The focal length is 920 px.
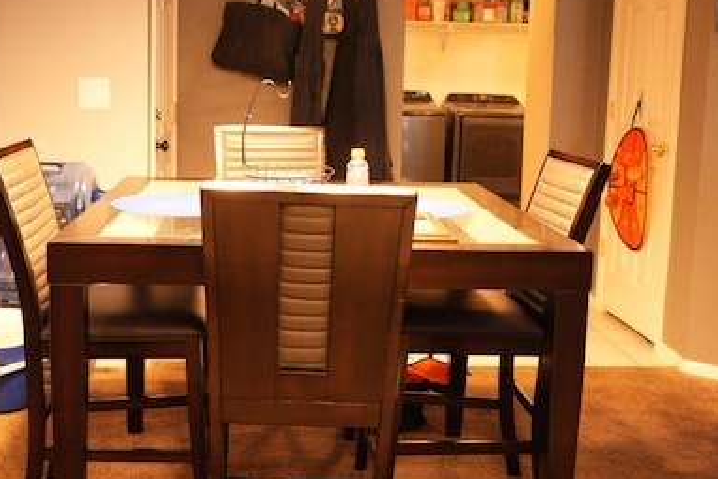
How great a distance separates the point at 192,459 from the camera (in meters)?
2.33

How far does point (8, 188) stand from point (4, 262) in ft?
4.14

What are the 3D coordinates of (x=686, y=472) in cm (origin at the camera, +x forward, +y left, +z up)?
(297, -102, -72)

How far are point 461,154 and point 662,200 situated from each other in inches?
117

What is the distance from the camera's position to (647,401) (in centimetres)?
360

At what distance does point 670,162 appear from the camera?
4068mm

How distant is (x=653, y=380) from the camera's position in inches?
151

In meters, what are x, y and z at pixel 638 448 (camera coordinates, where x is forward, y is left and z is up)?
(3.14, -0.92, -0.69)

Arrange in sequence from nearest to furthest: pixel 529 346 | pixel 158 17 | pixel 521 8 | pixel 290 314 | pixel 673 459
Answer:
pixel 290 314 → pixel 529 346 → pixel 673 459 → pixel 158 17 → pixel 521 8

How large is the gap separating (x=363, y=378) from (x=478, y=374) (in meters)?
1.98

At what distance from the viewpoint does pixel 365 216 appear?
5.90 feet

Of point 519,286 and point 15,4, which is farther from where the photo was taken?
point 15,4

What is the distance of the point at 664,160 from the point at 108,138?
2.39 metres

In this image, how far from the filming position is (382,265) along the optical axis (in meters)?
1.85

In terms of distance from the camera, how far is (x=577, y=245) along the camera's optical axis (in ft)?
7.11

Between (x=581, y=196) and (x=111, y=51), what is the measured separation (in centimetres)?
191

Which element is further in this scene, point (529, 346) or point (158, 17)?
point (158, 17)

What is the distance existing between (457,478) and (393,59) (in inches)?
106

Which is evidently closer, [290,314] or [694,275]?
[290,314]

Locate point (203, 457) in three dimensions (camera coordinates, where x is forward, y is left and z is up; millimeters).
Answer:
(2326, 390, -547)

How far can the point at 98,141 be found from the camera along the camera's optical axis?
11.6 ft

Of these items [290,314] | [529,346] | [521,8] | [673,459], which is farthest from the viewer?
[521,8]

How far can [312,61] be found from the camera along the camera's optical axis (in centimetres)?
469
